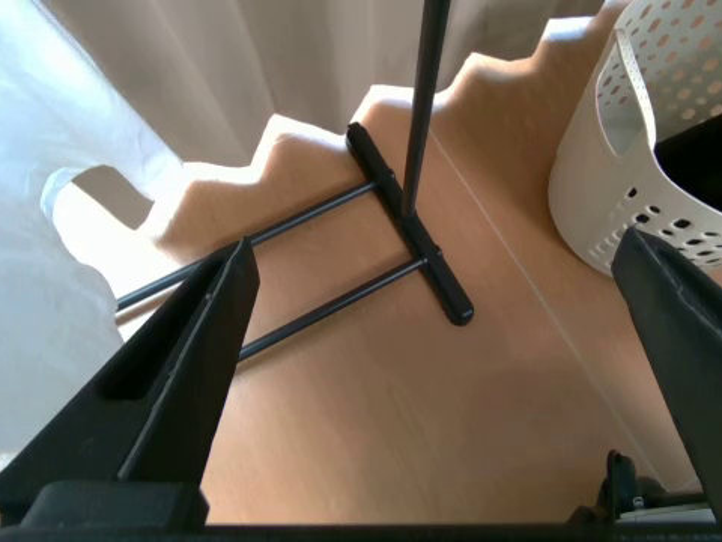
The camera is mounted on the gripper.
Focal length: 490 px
1. How much is the distance from the spot at (542, 258) to the spot at (315, 253)?
(1) 7.3 in
(2) 10.7 in
(3) 15.7 in
3
2. In the actual world, the spot at (351, 228) is how far from the spot at (504, 182)?
(1) 11.7 in
(2) 20.9 in
(3) 6.6 in
1
3. What is the depth value of the spot at (315, 253)?
(1) 24.3 in
(2) 34.0 in
(3) 17.3 in
2
4. Measure the spot at (461, 116) to the spot at (160, 146), straight line.
(1) 25.1 in
(2) 35.6 in
1
5. Range to the spot at (160, 146)?
(1) 51.9 in
(2) 18.6 in
(3) 36.9 in
(4) 26.2 in
2
6. Let me know the depth of the spot at (504, 182).
(1) 51.3 in
(2) 24.3 in
(3) 35.3 in
(4) 16.7 in
3
7. the spot at (542, 258) further from lens than the spot at (112, 127)
(1) No
(2) Yes
2
8. How far into the scene is the spot at (461, 116), counting from the camera?
(1) 52.7 in
(2) 37.3 in
2
